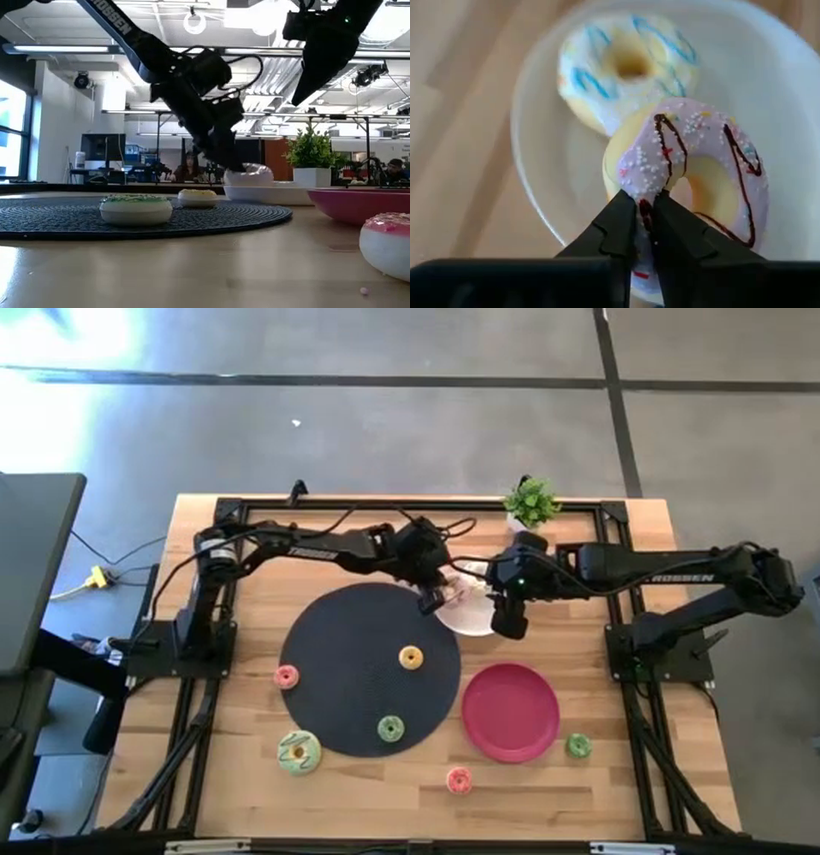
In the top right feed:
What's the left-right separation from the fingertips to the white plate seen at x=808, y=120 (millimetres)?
Should be 110 mm right.

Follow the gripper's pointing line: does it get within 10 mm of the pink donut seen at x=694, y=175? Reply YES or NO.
NO

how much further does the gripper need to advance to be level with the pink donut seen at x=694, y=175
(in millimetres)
About 11 mm.

